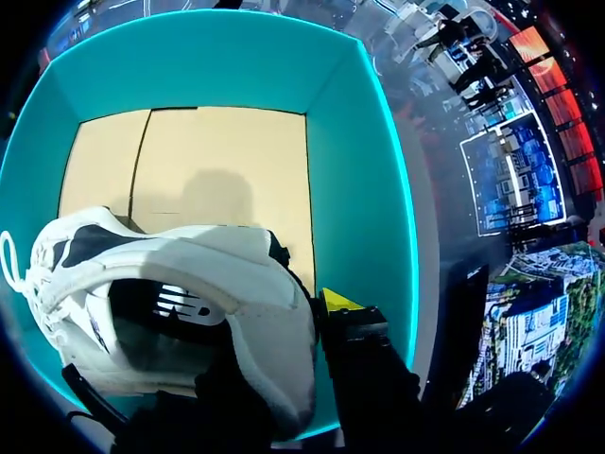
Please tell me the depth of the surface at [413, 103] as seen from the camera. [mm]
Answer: 408 millimeters
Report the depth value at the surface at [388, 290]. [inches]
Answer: 4.5 inches
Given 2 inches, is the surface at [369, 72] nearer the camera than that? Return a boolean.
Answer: False
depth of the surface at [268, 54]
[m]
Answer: 0.142 meters
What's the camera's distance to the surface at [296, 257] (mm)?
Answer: 216 millimeters
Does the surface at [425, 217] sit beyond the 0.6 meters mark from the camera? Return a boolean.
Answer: False
